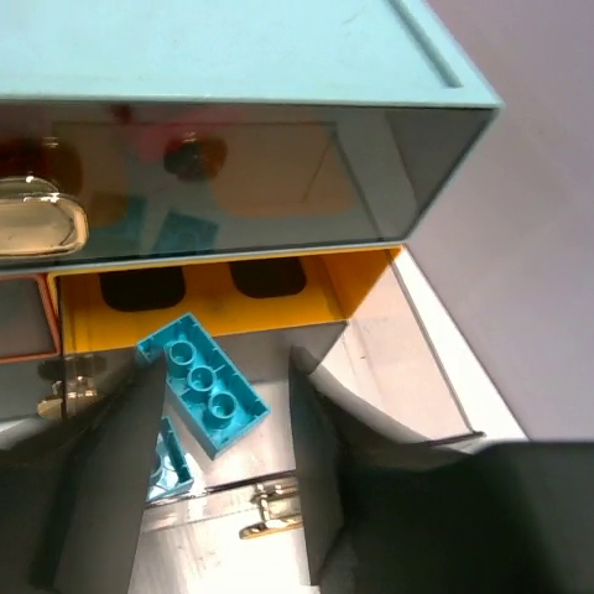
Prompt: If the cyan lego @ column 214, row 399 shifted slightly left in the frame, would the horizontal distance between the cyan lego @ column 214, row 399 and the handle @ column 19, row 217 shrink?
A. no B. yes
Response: B

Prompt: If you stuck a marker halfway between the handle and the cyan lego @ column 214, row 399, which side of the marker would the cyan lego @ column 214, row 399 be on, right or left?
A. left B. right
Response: B

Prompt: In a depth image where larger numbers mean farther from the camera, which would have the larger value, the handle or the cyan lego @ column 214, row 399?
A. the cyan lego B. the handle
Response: A

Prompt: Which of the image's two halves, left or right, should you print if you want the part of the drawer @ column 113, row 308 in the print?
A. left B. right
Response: A

